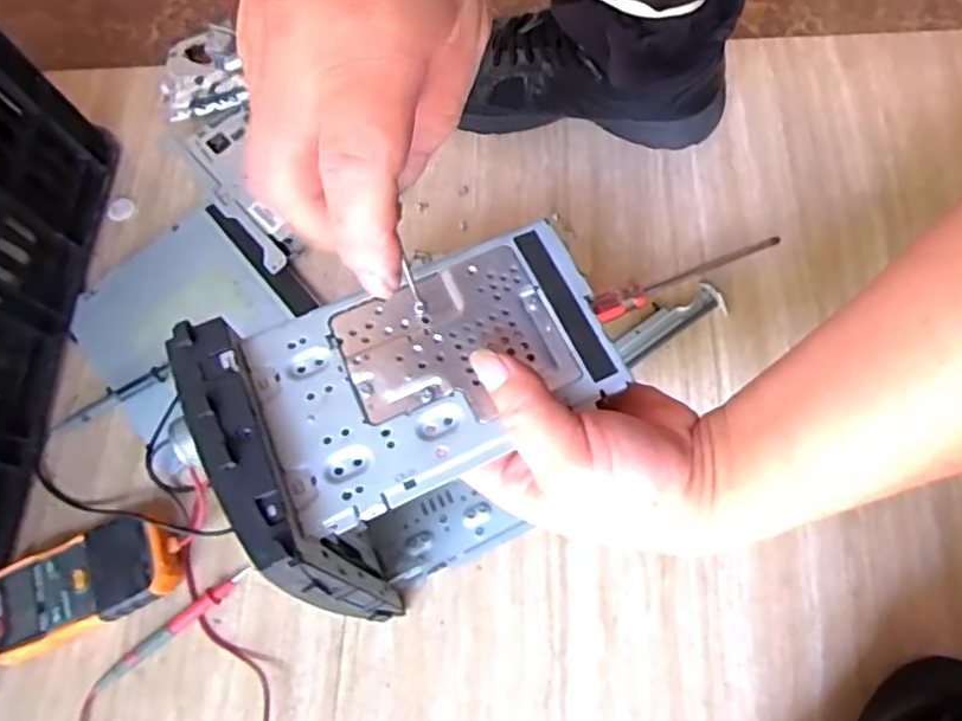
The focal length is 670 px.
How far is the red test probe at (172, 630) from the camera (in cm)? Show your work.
Opposite edges: (92, 687), (251, 567)
True size ≈ 12.8 cm
Apparent size = √((251 - 92)² + (687 - 567)²) = 199 px
Distance from the camera = focal length × true size / apparent size = 670 × 12.8 / 199 = 43.1 cm
